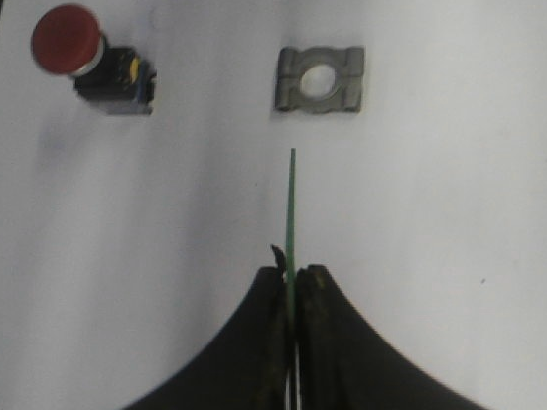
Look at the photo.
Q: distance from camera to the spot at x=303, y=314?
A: 10.4 centimetres
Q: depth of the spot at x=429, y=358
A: 26.4 centimetres
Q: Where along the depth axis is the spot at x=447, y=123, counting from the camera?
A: 28.3 centimetres
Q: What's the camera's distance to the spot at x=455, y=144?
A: 28.0 centimetres
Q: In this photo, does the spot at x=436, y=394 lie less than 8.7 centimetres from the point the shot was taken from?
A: Yes
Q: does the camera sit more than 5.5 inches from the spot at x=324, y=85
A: Yes
